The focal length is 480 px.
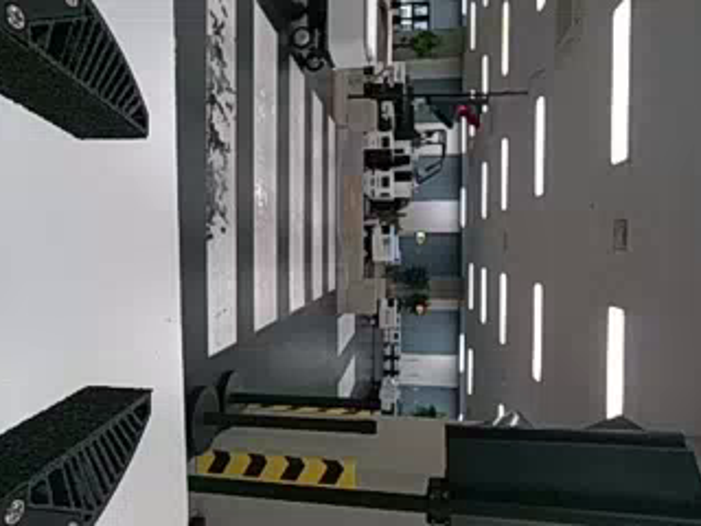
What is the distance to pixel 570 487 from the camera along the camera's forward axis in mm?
1462

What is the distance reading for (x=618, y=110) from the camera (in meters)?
3.88

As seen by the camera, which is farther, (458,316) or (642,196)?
(458,316)

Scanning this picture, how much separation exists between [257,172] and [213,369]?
140.3 cm

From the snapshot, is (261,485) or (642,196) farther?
(642,196)

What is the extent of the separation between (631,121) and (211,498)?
389.7 cm

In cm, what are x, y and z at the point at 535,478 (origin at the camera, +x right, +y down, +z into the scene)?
(56.2, 66.0, 148.0)

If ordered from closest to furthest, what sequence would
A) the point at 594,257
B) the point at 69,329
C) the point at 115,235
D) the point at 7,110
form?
1. the point at 7,110
2. the point at 69,329
3. the point at 115,235
4. the point at 594,257

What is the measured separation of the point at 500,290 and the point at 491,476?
304.63 inches

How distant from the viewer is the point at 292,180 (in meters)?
4.18

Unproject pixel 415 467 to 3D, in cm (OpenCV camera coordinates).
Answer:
(31.1, 100.0, 233.9)

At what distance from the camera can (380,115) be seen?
895.8cm

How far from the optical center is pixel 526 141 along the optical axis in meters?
7.02

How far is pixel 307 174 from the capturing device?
476.8 cm

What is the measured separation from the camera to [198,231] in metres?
2.36

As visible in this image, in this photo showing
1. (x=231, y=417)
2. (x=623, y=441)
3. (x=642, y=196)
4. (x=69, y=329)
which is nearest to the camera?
(x=69, y=329)

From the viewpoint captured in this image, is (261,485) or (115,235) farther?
(261,485)

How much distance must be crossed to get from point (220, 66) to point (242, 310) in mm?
1445

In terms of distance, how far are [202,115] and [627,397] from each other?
362.1 cm

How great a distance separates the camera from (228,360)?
2775 mm

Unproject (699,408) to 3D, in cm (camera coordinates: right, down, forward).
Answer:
(201.0, 84.2, 284.0)

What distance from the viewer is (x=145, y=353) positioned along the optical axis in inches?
21.54

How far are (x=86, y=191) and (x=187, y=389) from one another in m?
2.00
